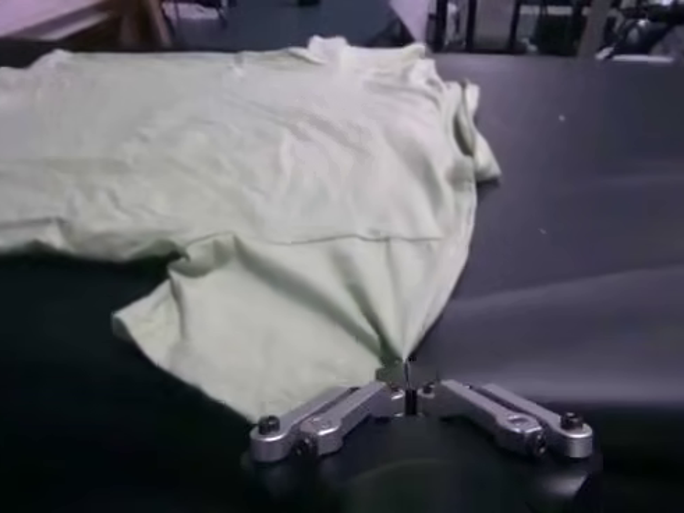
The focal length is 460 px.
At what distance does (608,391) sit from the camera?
8.66 inches

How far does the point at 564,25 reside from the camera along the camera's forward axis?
133.27 inches

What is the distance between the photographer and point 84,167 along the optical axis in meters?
0.406

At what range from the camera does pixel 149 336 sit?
25.7cm

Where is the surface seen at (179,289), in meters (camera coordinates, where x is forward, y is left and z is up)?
(0.282, 0.096, -0.020)

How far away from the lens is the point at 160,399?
23.8 centimetres

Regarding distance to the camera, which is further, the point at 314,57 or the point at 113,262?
the point at 314,57

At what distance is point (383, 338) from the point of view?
0.250 m

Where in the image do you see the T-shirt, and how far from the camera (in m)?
(241, 167), 0.397 m

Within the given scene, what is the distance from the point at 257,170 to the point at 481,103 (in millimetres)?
276

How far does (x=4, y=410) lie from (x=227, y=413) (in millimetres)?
113

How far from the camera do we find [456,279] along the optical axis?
28.7 cm

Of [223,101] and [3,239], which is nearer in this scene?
[3,239]

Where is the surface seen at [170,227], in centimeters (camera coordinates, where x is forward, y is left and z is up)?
(33.0, 11.8, 2.0)

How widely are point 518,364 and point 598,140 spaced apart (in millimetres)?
305

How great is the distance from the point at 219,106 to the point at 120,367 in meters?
0.336

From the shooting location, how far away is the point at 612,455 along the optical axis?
0.205 meters

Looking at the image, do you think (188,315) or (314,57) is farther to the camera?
(314,57)
